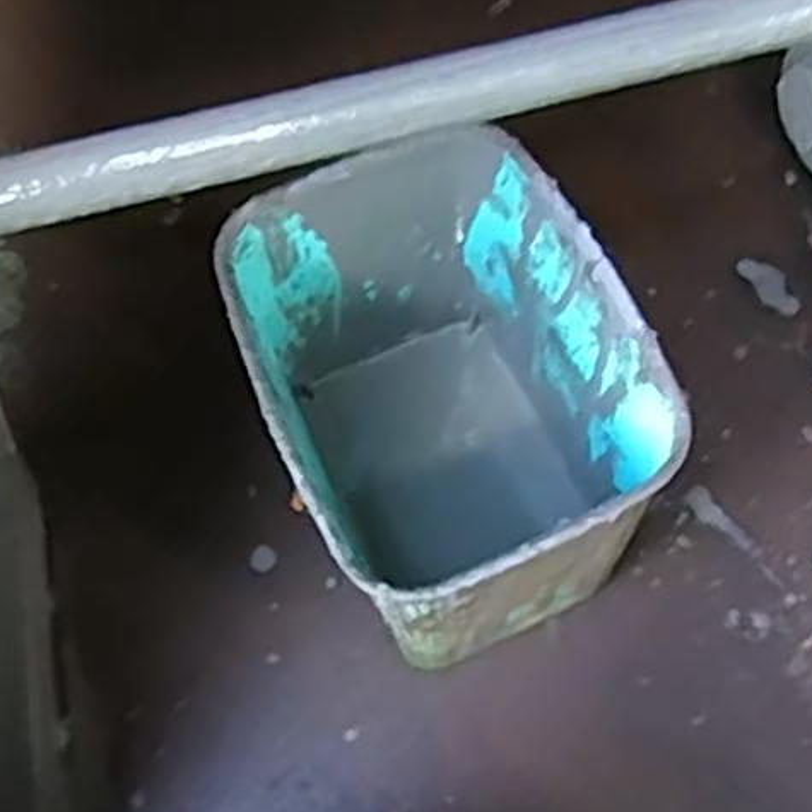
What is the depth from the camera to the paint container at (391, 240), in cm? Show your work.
Edges: (352, 156), (570, 608)
True span across the line of sight ~ 19.6 cm
Apparent span = sqrt((570 - 352)**2 + (608 - 156)**2) = 502 px
Focal length ~ 1090 px
Distance from the camera = focal length * true span / apparent span = 1090 * 19.6 / 502 = 42.6 cm
